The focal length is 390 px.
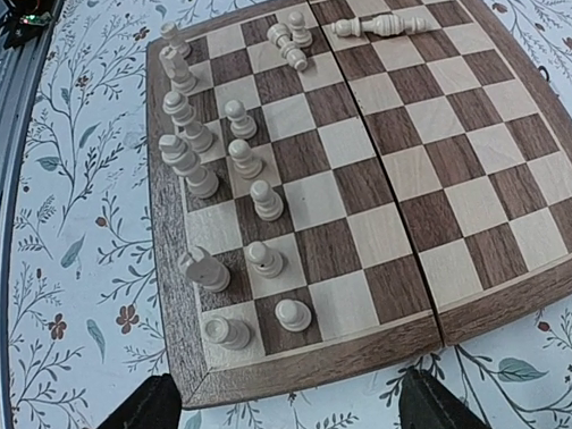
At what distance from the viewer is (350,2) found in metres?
0.275

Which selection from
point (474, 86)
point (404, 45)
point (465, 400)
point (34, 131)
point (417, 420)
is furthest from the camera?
point (34, 131)

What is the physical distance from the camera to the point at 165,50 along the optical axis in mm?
235

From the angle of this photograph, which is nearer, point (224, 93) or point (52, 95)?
point (224, 93)

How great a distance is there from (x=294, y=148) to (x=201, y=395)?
152 millimetres

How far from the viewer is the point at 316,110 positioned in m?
0.239

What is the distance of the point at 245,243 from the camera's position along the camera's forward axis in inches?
8.47

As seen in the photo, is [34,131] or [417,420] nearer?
[417,420]

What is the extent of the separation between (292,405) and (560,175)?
21.0 cm

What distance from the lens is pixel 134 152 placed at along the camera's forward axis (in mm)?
285

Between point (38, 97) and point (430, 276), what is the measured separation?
40.4cm

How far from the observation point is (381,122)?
0.228 metres

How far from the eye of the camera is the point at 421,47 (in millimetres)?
247

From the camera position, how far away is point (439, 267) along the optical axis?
0.625 ft

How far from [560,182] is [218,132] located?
0.724 feet

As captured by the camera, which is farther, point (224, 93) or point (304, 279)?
point (224, 93)

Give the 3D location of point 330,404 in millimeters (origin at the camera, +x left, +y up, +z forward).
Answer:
(-25, -106, 197)

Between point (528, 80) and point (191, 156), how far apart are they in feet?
0.756

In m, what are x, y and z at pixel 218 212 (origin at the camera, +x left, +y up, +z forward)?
(0.040, 0.001, 0.225)

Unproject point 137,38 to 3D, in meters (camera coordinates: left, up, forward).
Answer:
(0.150, 0.177, 0.343)

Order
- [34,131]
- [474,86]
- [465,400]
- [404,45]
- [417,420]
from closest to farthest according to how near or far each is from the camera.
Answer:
1. [417,420]
2. [465,400]
3. [474,86]
4. [404,45]
5. [34,131]

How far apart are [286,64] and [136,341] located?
21.4 cm

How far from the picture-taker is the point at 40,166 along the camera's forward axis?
0.988ft
